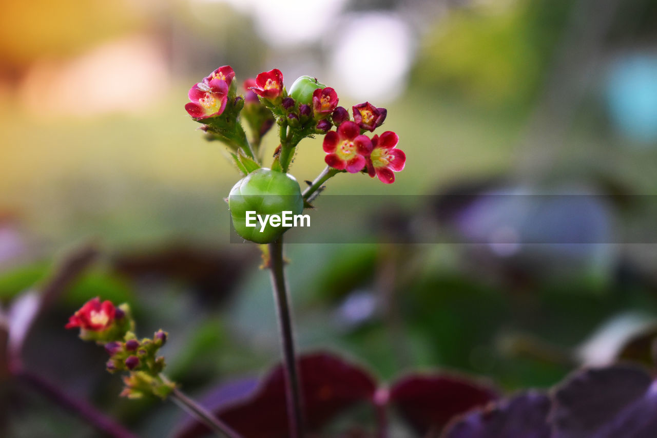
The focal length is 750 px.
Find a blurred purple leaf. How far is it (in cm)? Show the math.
Pixel: (437, 399)
Edge pixels: (391, 404), (496, 393)
Size in the image = √((496 − 391)² + (404 − 393)²) = 106 px
Actual size ≈ 2.4 cm
Depth = focal length × actual size ÷ size in the image = 750 × 2.4 ÷ 106 = 17.0 cm
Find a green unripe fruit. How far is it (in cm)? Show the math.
Pixel: (263, 203)
Edge pixels: (237, 233), (290, 175)
Size in the image = √((290 − 237)² + (233 − 175)²) = 79 px
Actual size ≈ 1.1 cm
Depth = focal length × actual size ÷ size in the image = 750 × 1.1 ÷ 79 = 10.4 cm
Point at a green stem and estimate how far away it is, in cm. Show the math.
Pixel: (202, 415)
Edge pixels: (171, 392), (239, 437)
Size in the image = √((239 − 171)² + (437 − 392)²) = 82 px
Actual size ≈ 1.4 cm
Depth = focal length × actual size ÷ size in the image = 750 × 1.4 ÷ 82 = 12.8 cm
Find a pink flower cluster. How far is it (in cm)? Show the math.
Pixel: (317, 113)
Edge pixels: (203, 79), (404, 154)
Size in the image = √((404 − 203)² + (154 − 79)²) = 215 px
Actual size ≈ 3.3 cm
Depth = focal length × actual size ÷ size in the image = 750 × 3.3 ÷ 215 = 11.5 cm
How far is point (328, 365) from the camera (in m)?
0.17
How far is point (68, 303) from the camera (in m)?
0.26
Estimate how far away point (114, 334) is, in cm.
12.9
